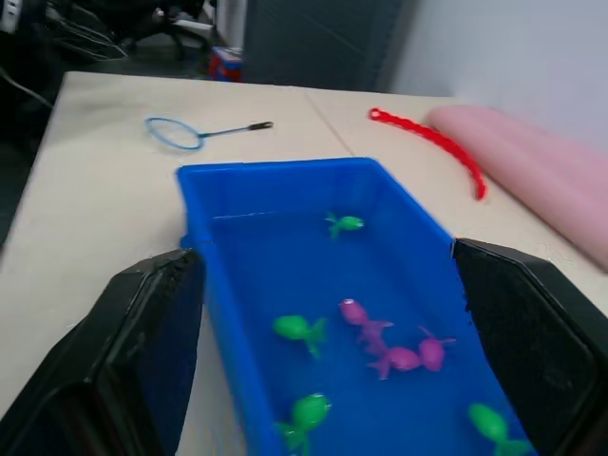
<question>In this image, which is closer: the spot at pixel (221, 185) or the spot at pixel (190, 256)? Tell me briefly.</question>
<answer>That would be the spot at pixel (190, 256).</answer>
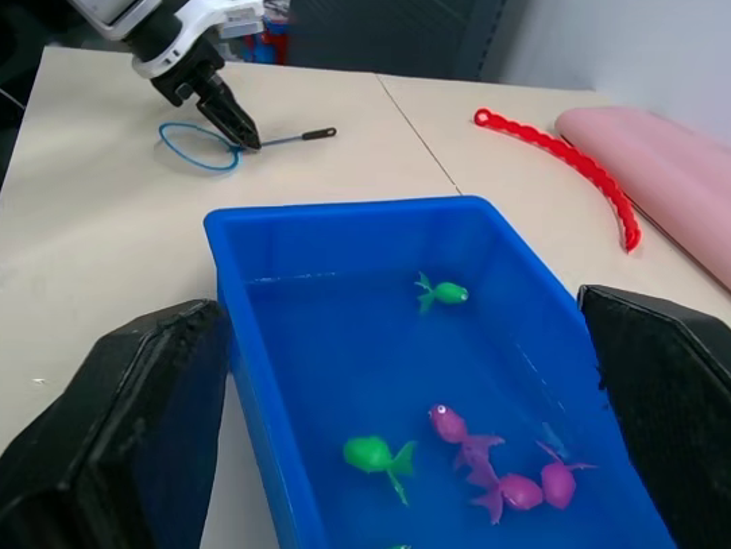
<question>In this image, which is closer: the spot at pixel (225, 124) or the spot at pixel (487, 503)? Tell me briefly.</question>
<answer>That would be the spot at pixel (487, 503).</answer>
